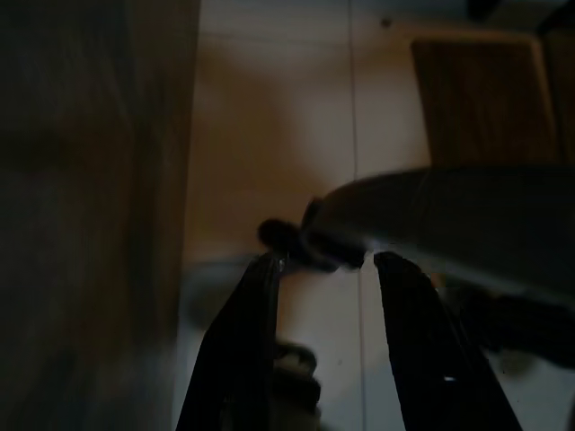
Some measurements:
Looking through the camera, the surface at column 545, row 142 is about 95.7 cm away.
The depth of the surface at column 526, row 116 is 96.7 cm.
The scene depth at the surface at column 425, row 56 is 96.5 cm.
The depth of the surface at column 408, row 107 is 92.2 cm.
Straight-line distance, the surface at column 545, row 142 to the surface at column 425, row 56: 39.5 cm.
